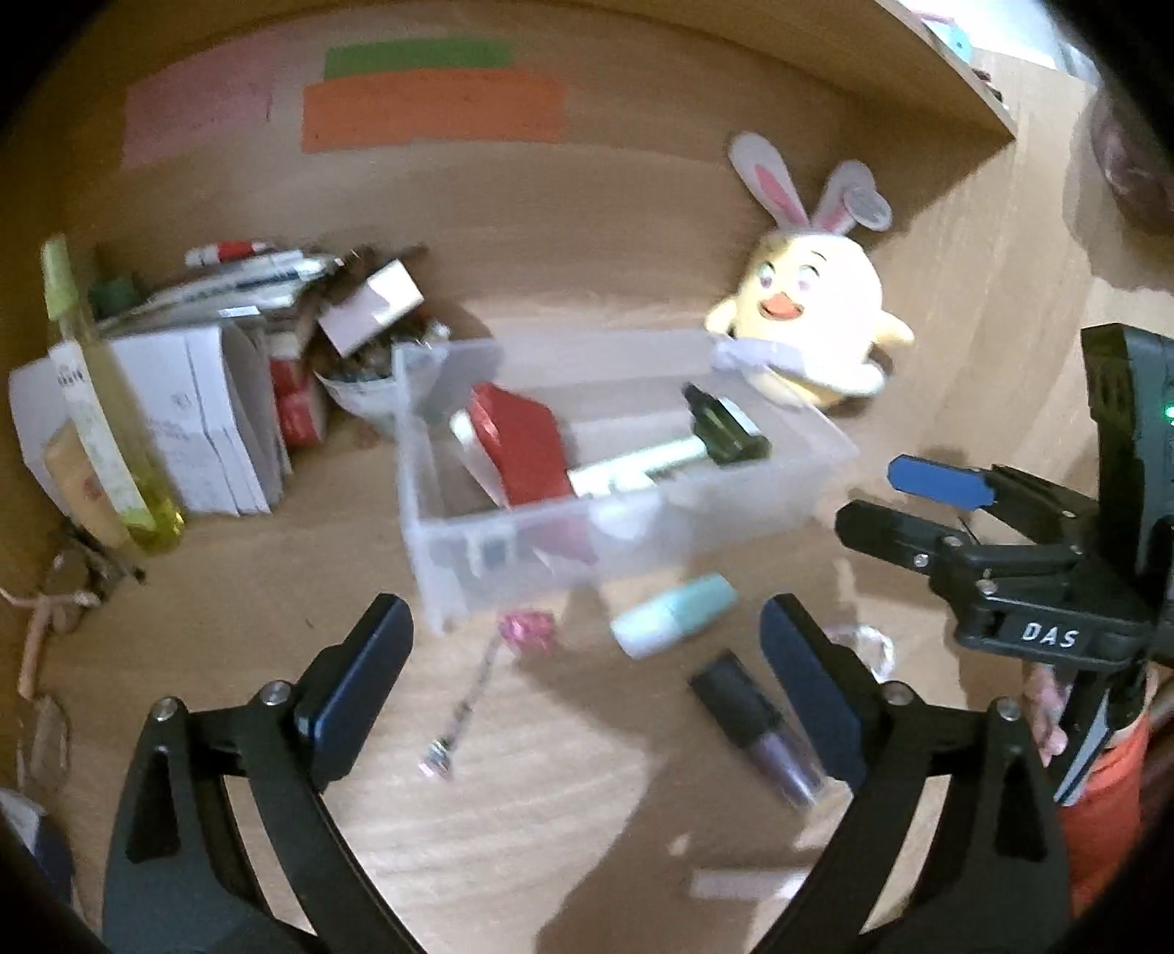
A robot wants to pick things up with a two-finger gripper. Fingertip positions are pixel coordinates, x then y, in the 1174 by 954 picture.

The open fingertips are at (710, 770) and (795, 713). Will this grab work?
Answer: Yes

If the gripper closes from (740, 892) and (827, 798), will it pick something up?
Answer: No

